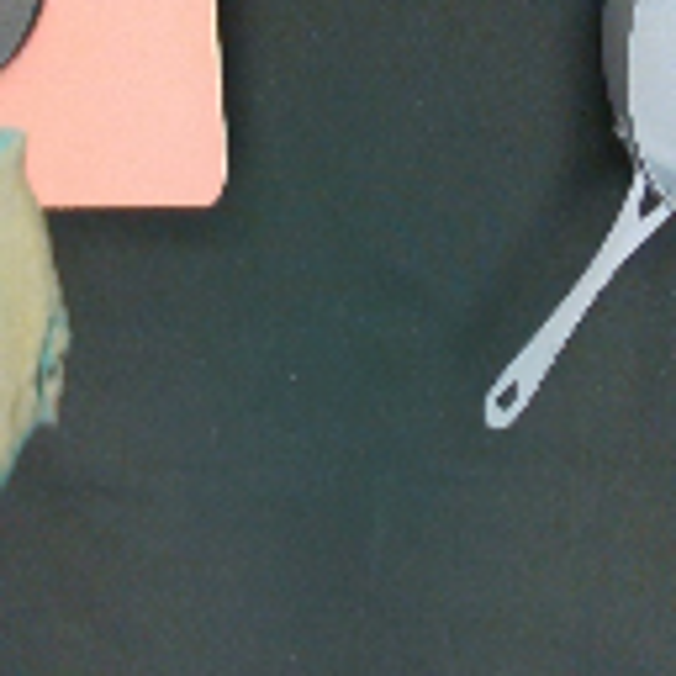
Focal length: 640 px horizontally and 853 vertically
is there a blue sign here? No
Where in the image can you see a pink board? 108,108
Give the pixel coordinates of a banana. Not visible
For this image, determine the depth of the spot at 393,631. 0.352 meters
